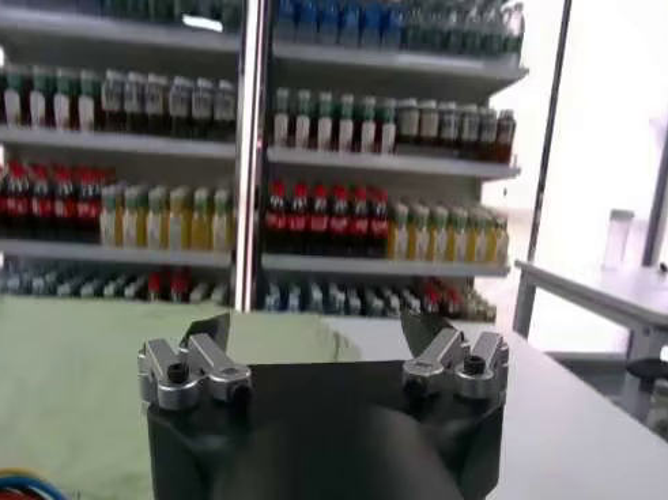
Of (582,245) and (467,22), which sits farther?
(582,245)

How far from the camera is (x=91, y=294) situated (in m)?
1.48

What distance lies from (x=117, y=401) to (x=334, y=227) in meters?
1.15

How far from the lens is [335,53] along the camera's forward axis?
1.50m

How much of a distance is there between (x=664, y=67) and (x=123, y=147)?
7.928 feet

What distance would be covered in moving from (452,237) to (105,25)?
1.31 m

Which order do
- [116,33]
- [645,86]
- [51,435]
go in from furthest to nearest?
[645,86]
[116,33]
[51,435]

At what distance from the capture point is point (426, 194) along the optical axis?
74.36 inches

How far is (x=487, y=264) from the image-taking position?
1602 millimetres

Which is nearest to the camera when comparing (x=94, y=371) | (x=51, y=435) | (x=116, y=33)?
(x=51, y=435)

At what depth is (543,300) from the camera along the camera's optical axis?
228.9 centimetres

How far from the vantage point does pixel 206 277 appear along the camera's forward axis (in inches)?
67.19

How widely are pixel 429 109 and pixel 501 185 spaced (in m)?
0.57

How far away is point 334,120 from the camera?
1.53 meters

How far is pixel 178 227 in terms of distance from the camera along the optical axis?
1474 mm

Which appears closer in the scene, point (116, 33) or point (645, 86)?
point (116, 33)

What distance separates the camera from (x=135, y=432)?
15.14 inches

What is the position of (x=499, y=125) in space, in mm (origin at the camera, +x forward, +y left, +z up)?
(1565, -572, 429)

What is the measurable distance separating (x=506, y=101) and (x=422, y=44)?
68.4 centimetres

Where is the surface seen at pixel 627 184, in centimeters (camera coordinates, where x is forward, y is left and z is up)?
(224.0, -145.4, 32.6)

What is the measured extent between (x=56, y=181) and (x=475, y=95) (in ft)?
5.08

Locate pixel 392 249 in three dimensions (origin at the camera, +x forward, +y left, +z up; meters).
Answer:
(1.565, -0.201, 0.002)

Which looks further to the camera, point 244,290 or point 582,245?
point 582,245
